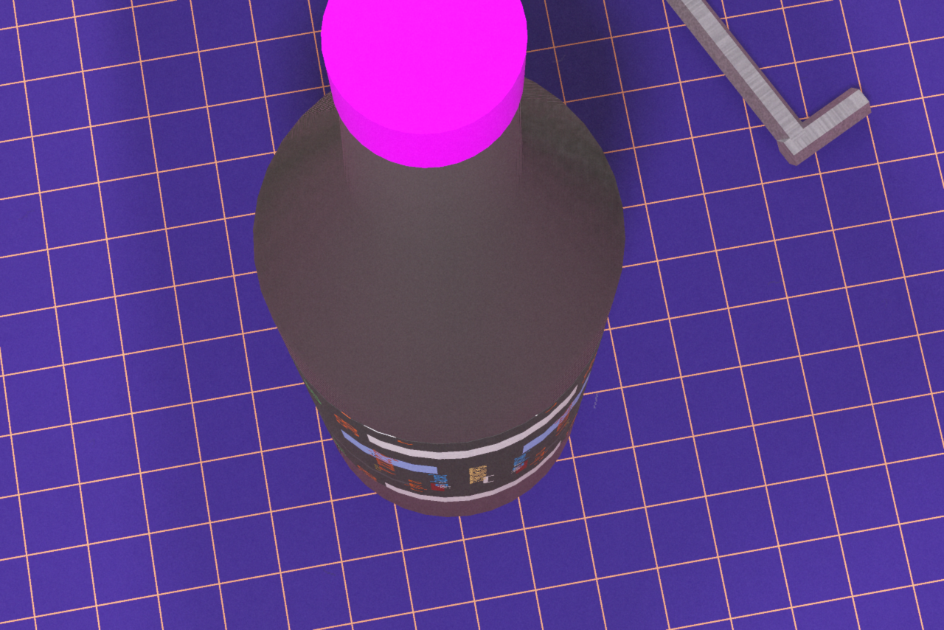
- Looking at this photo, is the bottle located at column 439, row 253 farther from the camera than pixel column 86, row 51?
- Nope.
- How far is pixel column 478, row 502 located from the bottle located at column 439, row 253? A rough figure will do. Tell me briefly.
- Looks like 0.21 m.
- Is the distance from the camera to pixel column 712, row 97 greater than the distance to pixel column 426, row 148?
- Yep.
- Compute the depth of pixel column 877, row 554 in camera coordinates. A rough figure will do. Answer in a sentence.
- Pixel column 877, row 554 sits about 0.56 m away.
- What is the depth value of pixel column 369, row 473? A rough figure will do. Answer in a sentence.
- Its depth is about 0.52 m.
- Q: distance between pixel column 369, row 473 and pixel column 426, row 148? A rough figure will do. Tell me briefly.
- Close to 0.25 m.
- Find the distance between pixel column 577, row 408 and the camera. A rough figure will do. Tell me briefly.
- Roughly 0.50 m from the viewpoint.
